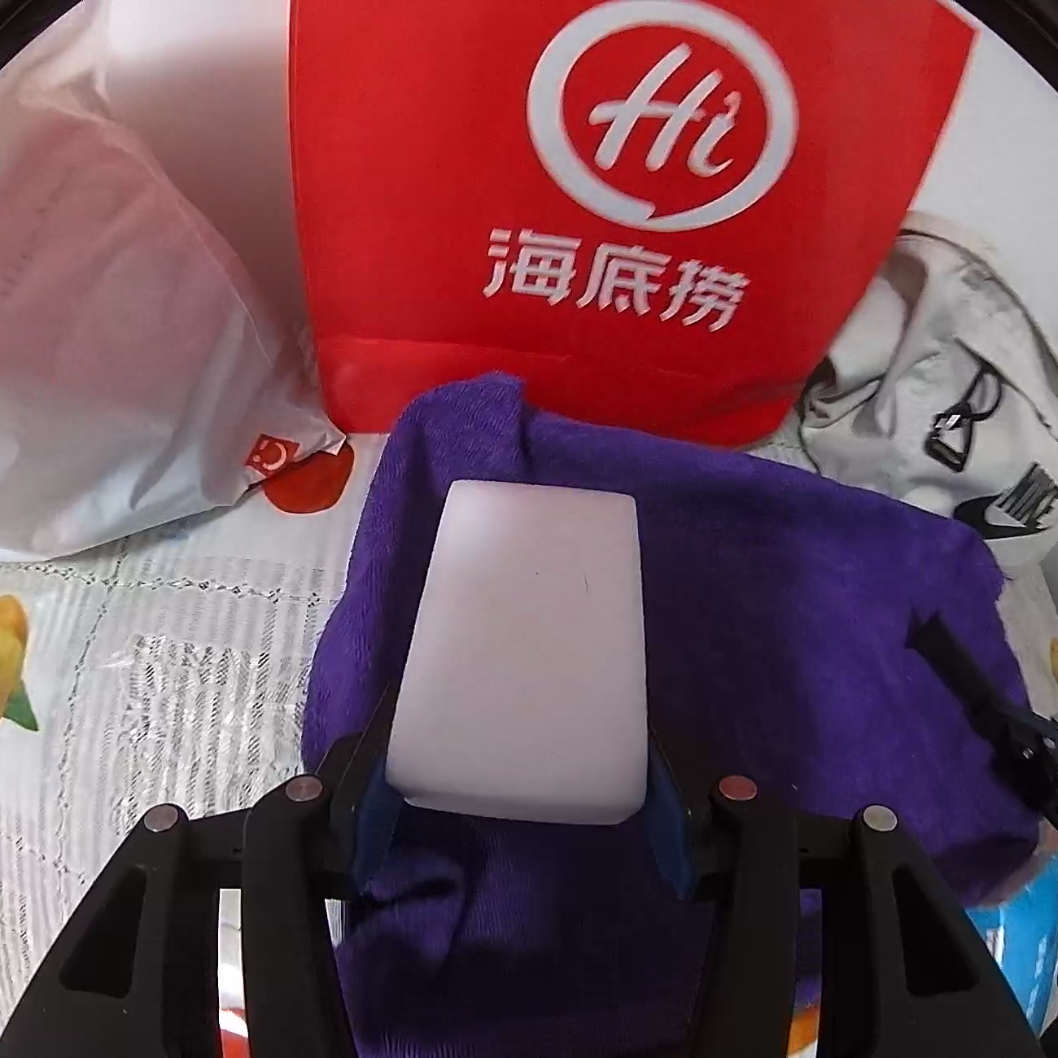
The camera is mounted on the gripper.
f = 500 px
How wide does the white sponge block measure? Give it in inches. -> 1.9 in.
